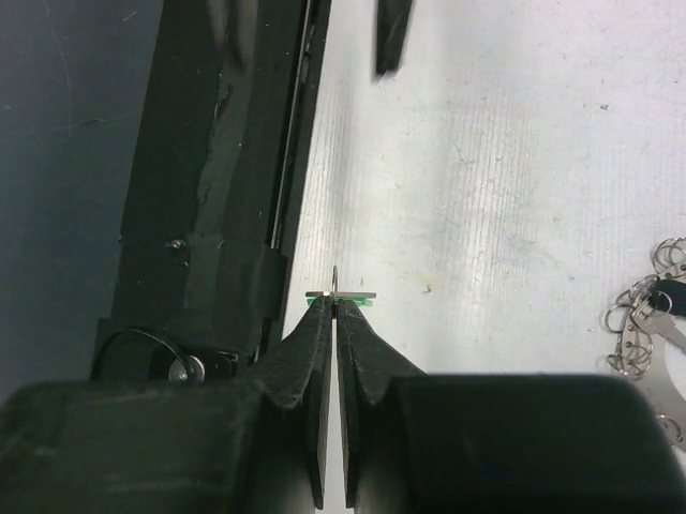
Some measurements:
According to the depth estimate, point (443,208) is 322 mm from the camera.
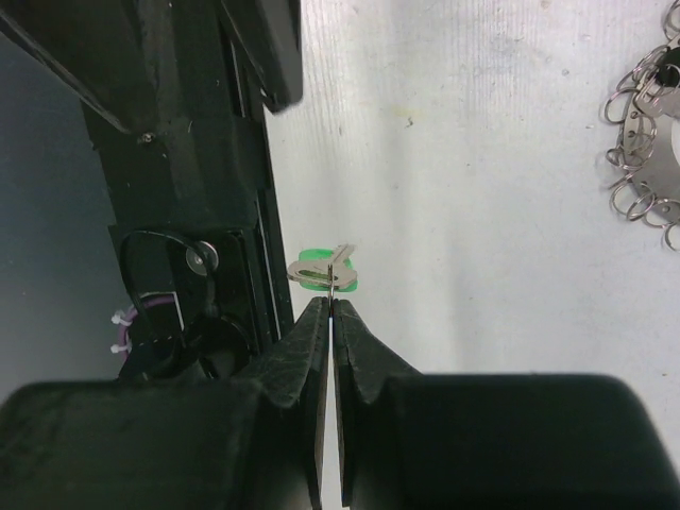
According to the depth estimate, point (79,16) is 93 mm from the camera.
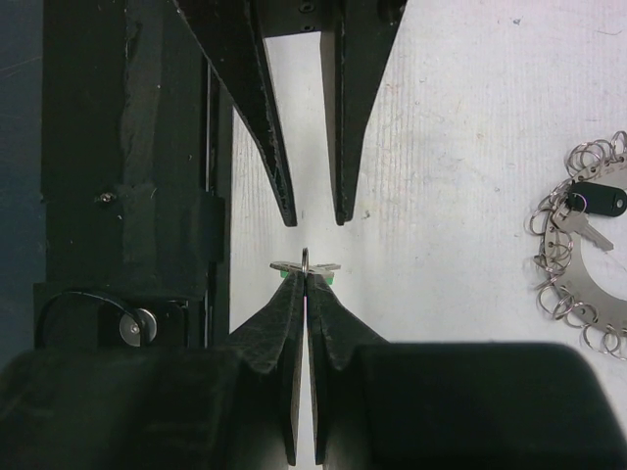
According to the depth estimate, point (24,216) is 313 mm from the camera.
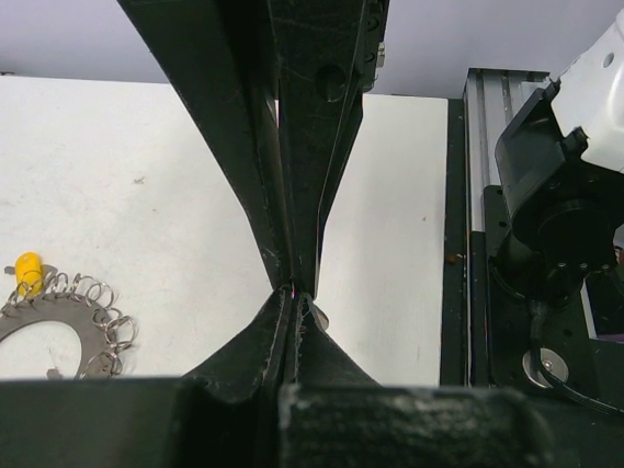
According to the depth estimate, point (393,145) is 472 mm from the camera.
